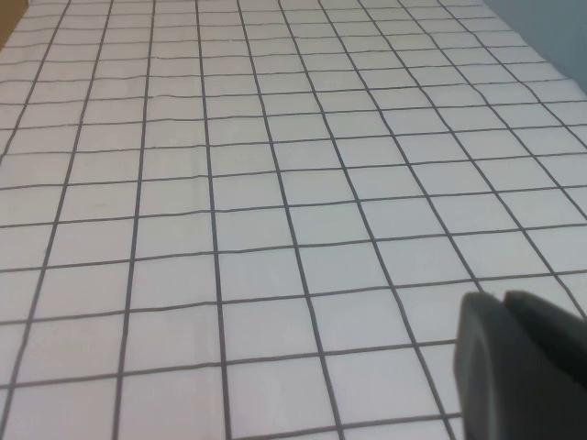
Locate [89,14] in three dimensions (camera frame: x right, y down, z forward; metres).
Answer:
(-0.230, -0.249, 0.654)

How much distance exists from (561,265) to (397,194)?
0.114 metres

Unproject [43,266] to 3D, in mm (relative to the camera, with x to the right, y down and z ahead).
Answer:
(-145, 24, 334)

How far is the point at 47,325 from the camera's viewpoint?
0.303m

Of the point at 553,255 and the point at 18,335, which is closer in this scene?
the point at 18,335

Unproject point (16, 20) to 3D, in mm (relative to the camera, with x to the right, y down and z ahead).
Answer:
(-305, -233, 630)

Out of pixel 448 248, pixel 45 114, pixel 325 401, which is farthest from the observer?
pixel 45 114

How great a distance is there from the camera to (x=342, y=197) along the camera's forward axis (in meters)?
0.392

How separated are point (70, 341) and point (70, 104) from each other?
26.1 cm

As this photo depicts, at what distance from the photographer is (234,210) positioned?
38.1 centimetres

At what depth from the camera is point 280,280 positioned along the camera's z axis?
328mm

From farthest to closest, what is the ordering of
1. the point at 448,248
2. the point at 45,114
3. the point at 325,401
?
the point at 45,114, the point at 448,248, the point at 325,401

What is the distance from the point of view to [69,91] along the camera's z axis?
1.651 ft

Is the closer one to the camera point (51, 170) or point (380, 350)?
point (380, 350)

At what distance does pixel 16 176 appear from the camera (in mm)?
401

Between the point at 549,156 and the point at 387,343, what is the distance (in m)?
0.246

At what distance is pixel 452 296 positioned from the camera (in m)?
0.328

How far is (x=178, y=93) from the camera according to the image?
19.88 inches

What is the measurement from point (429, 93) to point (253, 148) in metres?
0.192

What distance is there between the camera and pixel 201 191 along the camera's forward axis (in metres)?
0.396

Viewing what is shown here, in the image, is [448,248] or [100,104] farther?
[100,104]

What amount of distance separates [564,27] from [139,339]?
547mm

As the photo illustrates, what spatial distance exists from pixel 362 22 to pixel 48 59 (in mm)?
349
